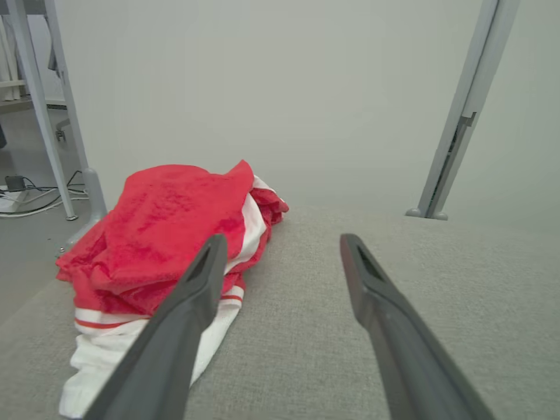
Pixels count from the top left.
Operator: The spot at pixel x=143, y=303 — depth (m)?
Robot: ~0.200 m
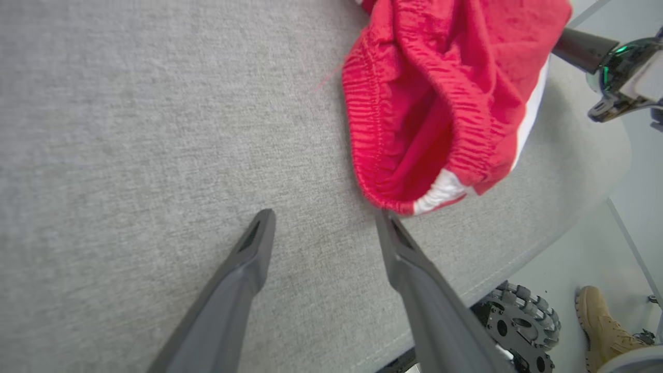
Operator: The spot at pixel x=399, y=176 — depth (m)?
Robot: ~0.126 m
